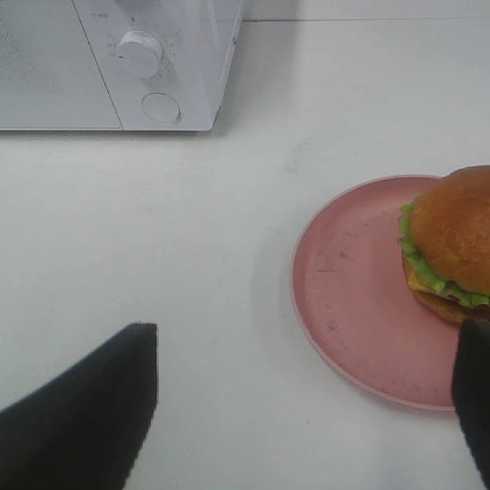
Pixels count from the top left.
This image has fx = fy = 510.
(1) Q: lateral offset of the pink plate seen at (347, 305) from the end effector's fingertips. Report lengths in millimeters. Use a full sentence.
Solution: The left/right gap between the gripper fingers and the pink plate seen at (347, 305) measures 37 millimeters to the right.
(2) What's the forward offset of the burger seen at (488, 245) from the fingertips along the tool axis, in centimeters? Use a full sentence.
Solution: The gripper's remaining advance to be level with the burger seen at (488, 245) is 19.3 centimeters.
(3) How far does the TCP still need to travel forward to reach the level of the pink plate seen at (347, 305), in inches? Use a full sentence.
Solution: Along the gripper's pointing direction, the pink plate seen at (347, 305) lies ahead of the fingertips by 9.7 inches.
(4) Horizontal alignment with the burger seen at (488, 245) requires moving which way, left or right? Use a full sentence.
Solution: Relative to the gripper, the burger seen at (488, 245) is on the right.
